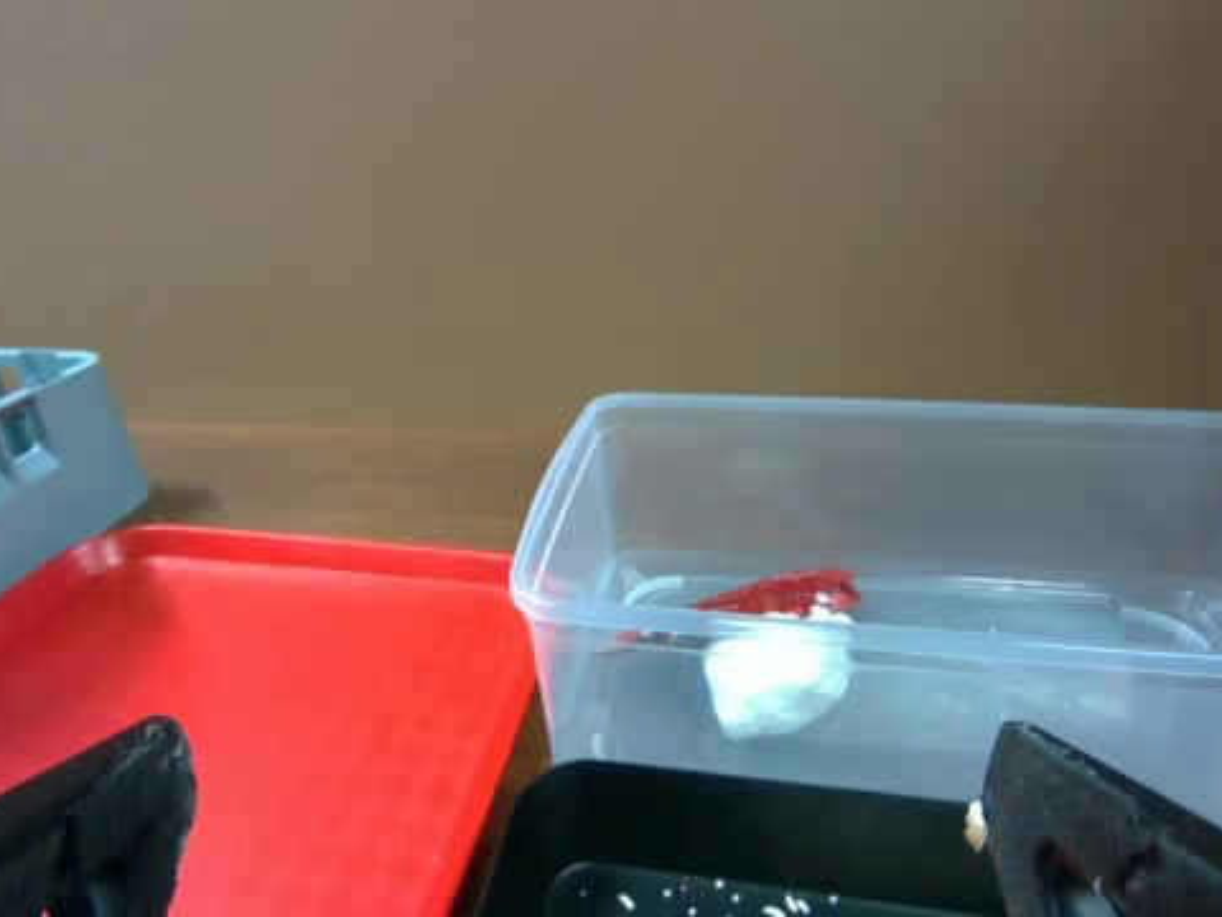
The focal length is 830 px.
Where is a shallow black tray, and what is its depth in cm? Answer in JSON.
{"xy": [642, 831], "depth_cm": 28.7}
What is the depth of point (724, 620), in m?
0.251
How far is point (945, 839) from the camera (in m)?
0.263
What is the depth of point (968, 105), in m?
0.512
